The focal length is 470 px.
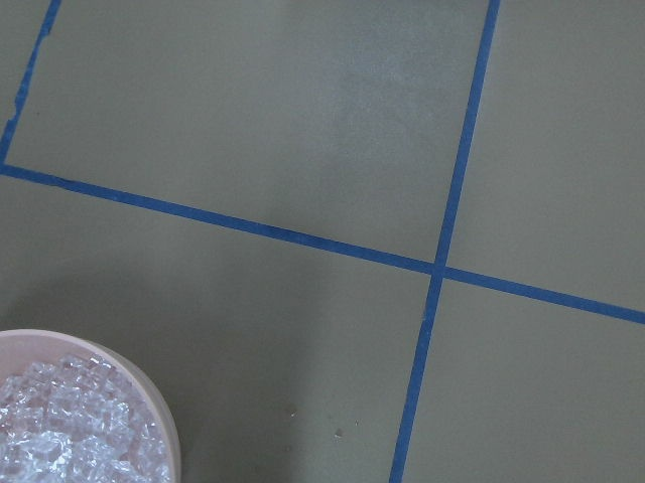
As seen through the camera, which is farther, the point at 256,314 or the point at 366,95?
the point at 366,95

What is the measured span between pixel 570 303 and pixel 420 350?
0.447 ft

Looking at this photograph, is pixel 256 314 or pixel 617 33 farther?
pixel 617 33

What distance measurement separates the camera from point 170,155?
0.419 m

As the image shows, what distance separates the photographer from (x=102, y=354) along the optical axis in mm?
301

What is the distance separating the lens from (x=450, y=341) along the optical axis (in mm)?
396

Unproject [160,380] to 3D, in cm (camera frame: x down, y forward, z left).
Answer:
(11.8, 39.1, 13.7)

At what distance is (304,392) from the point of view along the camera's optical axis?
390 millimetres

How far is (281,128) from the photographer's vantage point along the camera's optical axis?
423 mm

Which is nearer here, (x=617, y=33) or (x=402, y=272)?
(x=402, y=272)

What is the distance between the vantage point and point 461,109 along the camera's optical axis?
426 millimetres

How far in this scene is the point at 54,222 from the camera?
410 mm

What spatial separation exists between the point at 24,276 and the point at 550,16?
0.535 m

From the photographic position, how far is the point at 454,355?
394mm

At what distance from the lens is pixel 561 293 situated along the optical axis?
40.1cm

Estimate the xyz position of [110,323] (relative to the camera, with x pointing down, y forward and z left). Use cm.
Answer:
(7.1, 39.7, 18.2)

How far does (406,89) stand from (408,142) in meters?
0.051

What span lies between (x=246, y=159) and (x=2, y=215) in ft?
0.725

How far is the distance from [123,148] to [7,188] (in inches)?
4.26

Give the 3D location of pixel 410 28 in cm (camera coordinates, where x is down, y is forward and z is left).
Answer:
(-19.9, 43.8, -8.2)

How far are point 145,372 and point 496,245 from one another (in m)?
0.320
